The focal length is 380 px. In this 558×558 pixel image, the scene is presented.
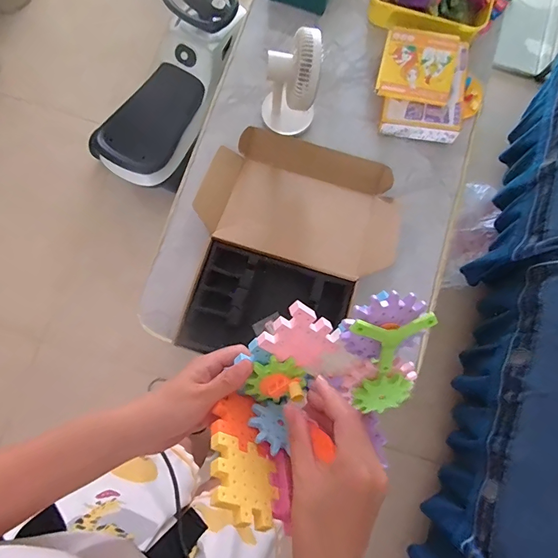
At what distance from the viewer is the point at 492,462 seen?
3.169ft

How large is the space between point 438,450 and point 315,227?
84.1 centimetres

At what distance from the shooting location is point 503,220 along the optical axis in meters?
1.27

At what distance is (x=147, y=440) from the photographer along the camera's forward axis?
325 millimetres

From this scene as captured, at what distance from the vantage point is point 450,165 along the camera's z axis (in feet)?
3.31

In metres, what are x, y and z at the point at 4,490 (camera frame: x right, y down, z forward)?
(-0.208, 0.161, 0.289)

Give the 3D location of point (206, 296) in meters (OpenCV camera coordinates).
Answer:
(-0.167, 0.040, 0.874)

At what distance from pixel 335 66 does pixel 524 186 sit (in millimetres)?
697

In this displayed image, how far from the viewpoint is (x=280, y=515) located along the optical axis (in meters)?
0.30

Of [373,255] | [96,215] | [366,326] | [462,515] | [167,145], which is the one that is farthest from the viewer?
[96,215]

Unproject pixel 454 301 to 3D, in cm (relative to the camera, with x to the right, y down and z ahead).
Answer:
(61.1, 8.0, 133.2)

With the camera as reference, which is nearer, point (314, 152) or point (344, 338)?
point (344, 338)

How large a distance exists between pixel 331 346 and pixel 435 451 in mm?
1107

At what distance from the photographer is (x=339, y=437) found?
279 millimetres

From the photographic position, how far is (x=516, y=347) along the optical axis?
1006 millimetres

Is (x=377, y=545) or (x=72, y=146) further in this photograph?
(x=72, y=146)

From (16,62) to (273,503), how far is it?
1740 millimetres

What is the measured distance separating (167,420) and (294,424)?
10.9 cm

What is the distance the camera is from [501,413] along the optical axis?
38.70 inches

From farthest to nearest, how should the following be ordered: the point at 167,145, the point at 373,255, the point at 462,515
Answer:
the point at 167,145, the point at 462,515, the point at 373,255

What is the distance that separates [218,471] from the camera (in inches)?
11.55

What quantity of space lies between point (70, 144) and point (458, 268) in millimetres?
1506

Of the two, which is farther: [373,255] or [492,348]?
[492,348]
